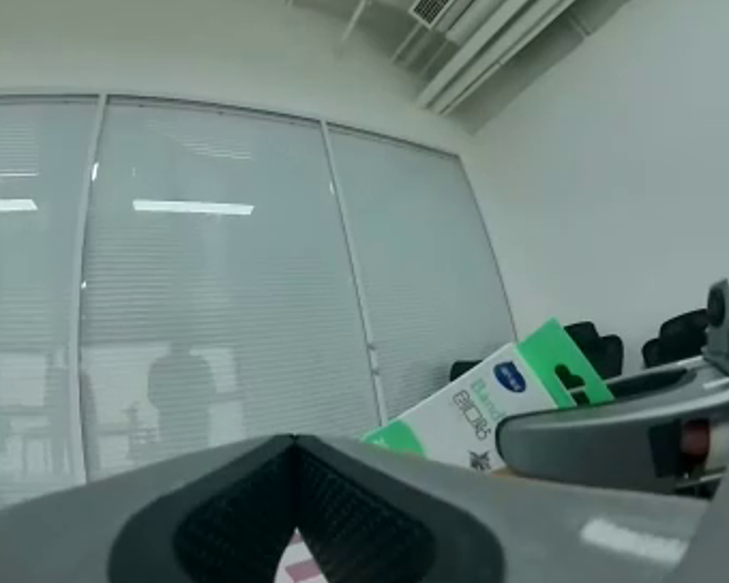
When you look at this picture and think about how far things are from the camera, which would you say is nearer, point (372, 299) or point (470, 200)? Pretty sure it's point (372, 299).
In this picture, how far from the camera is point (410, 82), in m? Maybe 2.1 meters.
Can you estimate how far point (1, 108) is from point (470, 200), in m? I'd say 2.5 meters.
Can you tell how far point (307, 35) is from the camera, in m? 1.7 meters, roughly.
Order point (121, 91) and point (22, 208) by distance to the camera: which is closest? Point (22, 208) is closest.
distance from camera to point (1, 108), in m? About 0.7 meters from the camera.
